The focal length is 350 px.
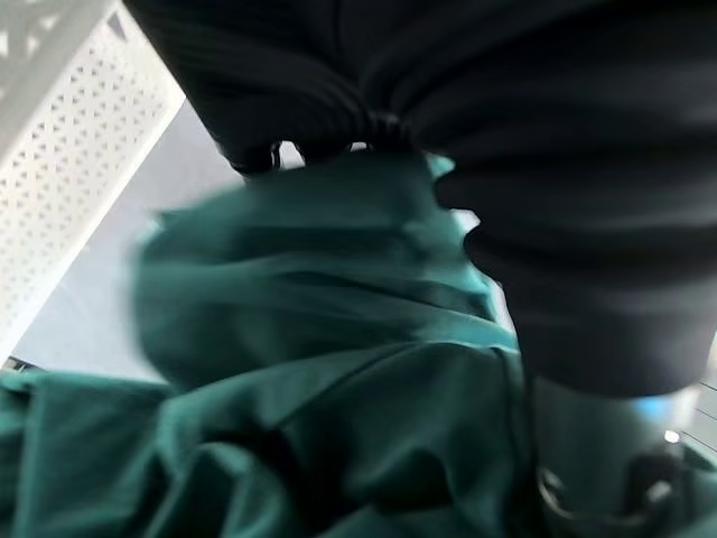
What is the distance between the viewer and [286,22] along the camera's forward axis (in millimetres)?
68

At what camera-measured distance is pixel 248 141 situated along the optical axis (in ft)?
0.335

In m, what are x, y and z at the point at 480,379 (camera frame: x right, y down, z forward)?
(0.031, 0.025, 0.098)

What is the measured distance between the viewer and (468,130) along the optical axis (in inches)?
2.48

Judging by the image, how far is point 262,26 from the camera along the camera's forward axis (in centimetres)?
6.8

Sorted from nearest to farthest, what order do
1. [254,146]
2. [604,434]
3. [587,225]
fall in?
1. [587,225]
2. [604,434]
3. [254,146]

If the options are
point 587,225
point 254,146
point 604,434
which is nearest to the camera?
point 587,225

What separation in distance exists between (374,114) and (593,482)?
10.6 cm

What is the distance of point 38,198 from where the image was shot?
0.306 meters

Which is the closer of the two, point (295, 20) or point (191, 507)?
point (295, 20)

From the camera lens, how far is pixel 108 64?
289mm

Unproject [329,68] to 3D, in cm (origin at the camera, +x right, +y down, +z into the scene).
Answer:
(-0.8, -4.6, 7.4)

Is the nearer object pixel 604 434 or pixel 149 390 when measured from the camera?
pixel 604 434

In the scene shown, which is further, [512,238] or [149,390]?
[149,390]

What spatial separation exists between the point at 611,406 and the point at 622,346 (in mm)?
16

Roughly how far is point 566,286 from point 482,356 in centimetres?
3.8

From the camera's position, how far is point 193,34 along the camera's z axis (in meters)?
0.070

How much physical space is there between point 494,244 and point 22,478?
14.6 centimetres

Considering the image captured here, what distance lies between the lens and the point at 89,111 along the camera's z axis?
0.299 metres

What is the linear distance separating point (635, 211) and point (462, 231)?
65 millimetres

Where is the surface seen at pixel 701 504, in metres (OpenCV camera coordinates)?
(0.082, 0.053, 0.085)

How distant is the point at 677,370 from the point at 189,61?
119 millimetres

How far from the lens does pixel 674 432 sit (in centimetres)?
7.5
